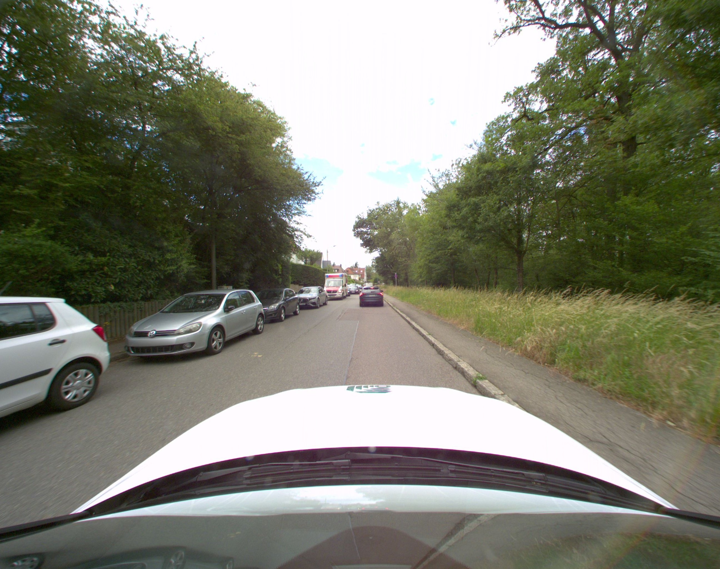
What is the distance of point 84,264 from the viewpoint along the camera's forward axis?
6951mm

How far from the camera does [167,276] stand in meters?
9.33

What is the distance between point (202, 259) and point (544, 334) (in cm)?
1302

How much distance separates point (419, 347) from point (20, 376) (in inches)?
247

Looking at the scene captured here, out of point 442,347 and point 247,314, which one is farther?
point 247,314

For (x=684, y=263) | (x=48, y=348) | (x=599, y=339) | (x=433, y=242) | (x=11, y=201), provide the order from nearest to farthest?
(x=48, y=348), (x=599, y=339), (x=11, y=201), (x=684, y=263), (x=433, y=242)

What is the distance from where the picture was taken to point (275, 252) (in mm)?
17401

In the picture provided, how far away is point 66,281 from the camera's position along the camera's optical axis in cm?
677

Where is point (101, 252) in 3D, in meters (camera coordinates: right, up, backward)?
(-7.22, 0.82, -7.37)

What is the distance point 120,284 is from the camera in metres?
7.84

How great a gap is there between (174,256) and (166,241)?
0.53m

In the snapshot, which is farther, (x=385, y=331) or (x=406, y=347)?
(x=385, y=331)

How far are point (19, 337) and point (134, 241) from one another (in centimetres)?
619

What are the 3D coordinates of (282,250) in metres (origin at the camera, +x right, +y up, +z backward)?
(-5.72, 2.22, -18.77)

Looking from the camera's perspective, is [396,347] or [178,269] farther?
[178,269]

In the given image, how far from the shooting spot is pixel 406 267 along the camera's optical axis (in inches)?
1675

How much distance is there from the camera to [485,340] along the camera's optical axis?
6.63m

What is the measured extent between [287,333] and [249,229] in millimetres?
7640

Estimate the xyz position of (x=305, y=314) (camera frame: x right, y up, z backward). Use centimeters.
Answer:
(-321, -168, -1465)

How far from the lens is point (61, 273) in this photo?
6.33m

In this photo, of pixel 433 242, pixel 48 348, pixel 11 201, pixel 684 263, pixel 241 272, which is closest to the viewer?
pixel 48 348

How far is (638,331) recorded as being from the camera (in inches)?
204

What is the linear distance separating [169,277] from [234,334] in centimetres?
473
